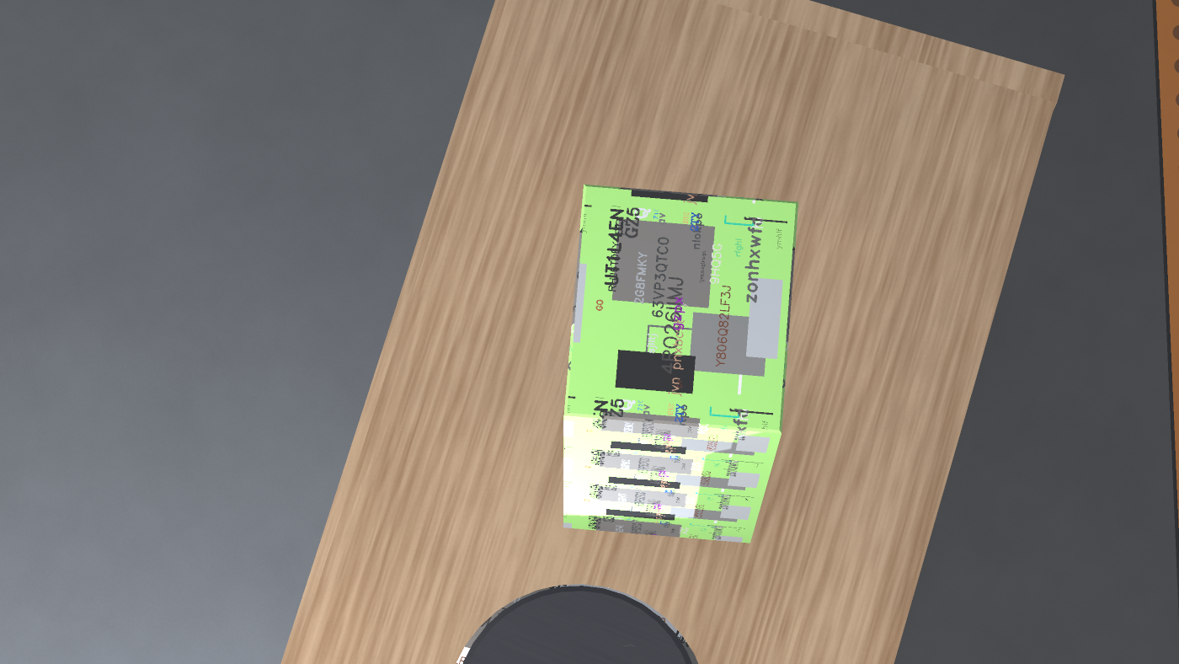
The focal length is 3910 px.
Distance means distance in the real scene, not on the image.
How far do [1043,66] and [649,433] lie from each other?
0.604 m

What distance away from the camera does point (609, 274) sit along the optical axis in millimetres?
1189

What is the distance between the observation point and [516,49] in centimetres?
141.2

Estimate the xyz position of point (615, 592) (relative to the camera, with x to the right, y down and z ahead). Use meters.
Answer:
(0.008, 0.083, 1.240)

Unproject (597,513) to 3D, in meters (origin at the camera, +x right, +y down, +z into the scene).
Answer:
(0.003, 0.062, 1.340)

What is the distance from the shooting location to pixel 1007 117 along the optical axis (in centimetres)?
140.8

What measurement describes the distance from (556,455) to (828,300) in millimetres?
112

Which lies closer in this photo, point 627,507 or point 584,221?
point 584,221

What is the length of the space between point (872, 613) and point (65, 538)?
0.466m

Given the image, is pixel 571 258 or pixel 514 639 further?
pixel 571 258

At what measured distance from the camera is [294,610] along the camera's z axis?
5.557 feet

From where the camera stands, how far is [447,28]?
5.749ft

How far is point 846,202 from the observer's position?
4.594 feet

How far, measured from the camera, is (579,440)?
47.86 inches

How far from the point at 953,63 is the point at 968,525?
346 mm

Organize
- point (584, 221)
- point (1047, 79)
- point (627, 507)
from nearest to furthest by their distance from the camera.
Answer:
point (584, 221), point (627, 507), point (1047, 79)

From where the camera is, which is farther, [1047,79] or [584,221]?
[1047,79]

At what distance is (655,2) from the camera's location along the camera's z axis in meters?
1.416

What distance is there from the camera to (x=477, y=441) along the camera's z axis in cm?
138.0

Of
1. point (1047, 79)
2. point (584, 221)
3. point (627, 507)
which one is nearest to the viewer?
point (584, 221)

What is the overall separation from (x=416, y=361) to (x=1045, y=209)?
1.453 ft

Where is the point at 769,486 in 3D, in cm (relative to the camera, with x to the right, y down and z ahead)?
(6.3, 5.4, 137.7)

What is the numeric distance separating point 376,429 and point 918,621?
1.290ft
